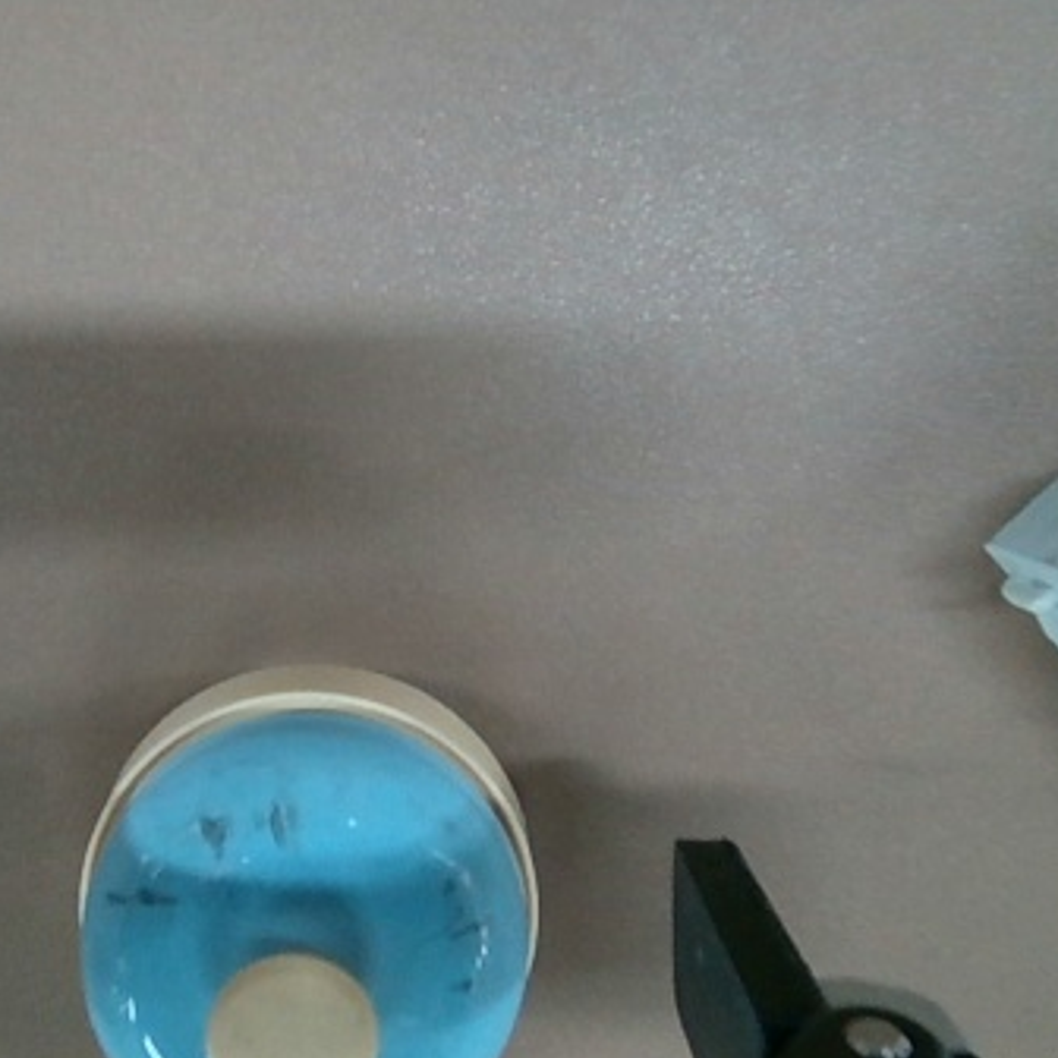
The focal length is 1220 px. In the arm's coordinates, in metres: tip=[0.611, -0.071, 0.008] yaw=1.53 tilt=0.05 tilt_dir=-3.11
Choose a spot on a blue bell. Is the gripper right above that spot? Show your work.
Blue bell: pixel (303, 917)
Spot straight below the gripper: (314, 867)
Offset right in the image ~ 0.001 m
Offset up in the image ~ 0.004 m
Image right, in the arm's axes = (cos(yaw), sin(yaw)) = (cos(1.53), sin(1.53)) = (0.041, 0.999)
Image up, in the arm's axes = (-sin(yaw), cos(yaw)) = (-0.999, 0.041)
Move = offset right * image right + offset up * image up = 0.001 * (0.041, 0.999) + 0.004 * (-0.999, 0.041) = (-0.004, 0.001) m
Target = tip + move = (0.611, -0.071) + (-0.004, 0.001) = (0.607, -0.070) m
Distance to move = sqrt((-0.004)**2 + 0.001**2) = 0.004 m
Lined up (within 0.02 m)? 0.004 < 0.02, so yes
